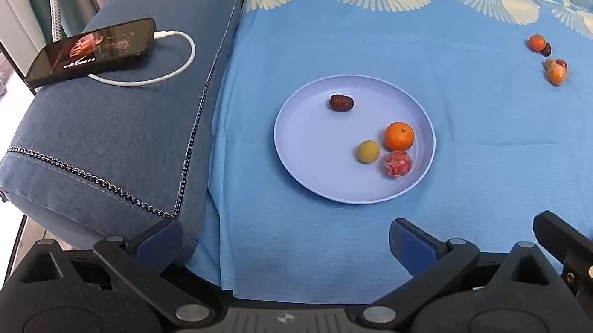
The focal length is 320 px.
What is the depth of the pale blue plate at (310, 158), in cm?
39.7
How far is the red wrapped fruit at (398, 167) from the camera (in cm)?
36.6
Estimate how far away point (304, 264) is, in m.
0.315
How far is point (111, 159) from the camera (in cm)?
24.9
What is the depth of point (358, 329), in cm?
5.3
